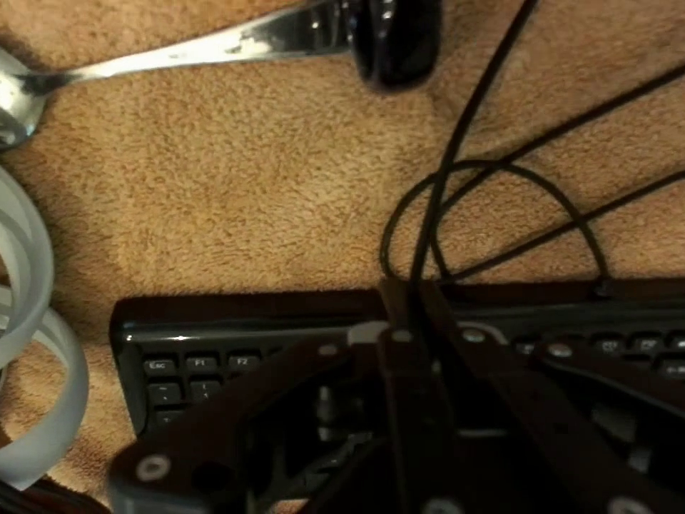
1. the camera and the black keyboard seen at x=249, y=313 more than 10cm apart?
Yes
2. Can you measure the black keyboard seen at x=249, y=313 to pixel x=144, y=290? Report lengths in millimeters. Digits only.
50
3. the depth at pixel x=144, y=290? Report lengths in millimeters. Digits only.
234
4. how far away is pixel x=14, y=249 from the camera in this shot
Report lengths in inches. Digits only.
8.1
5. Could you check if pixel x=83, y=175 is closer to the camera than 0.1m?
No
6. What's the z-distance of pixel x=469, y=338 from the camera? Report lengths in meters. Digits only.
0.129
